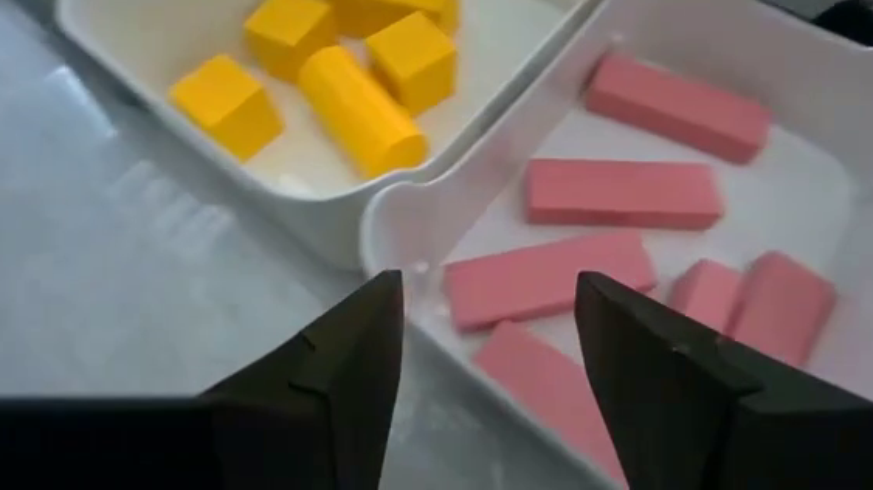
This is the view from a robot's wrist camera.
**Question:** Do you disagree or agree: the gripper isn't to the left of the pink block near (x=676, y=107) in the wrist camera image. Return JSON.
**Answer:** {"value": "disagree"}

**Question:** To come at the pink bar near (x=583, y=193) from its side facing away from the gripper, should you approach it from its left or right, in the camera's view? Return JSON.
**Answer:** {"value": "right"}

**Question:** Seen from the wrist camera, if the arm fetches the pink bar near (x=583, y=193) and brings it back to the gripper's starting point, is the trip back a move to the left? Return JSON.
**Answer:** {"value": "yes"}

